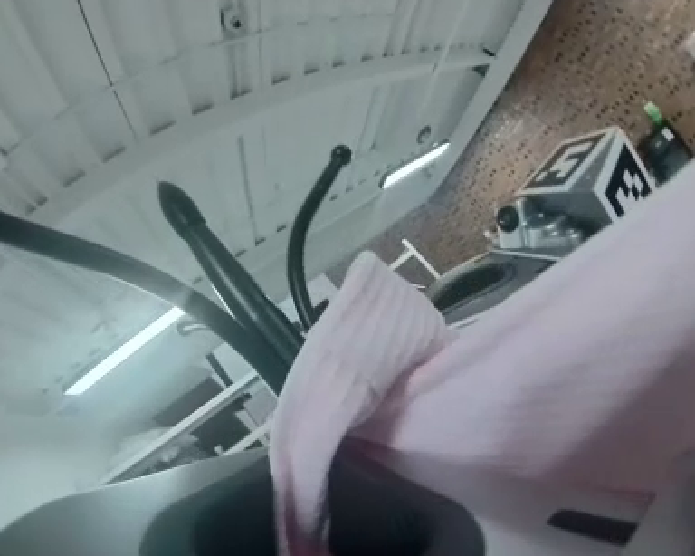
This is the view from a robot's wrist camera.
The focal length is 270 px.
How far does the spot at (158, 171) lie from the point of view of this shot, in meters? 1.085 m
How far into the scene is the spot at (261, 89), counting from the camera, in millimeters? 1366 mm
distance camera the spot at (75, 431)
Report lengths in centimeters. 162.6 cm
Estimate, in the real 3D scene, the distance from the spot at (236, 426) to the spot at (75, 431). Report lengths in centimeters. 195.6 cm
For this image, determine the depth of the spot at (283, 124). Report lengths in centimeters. 171.2 cm
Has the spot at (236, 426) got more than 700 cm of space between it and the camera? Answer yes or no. no
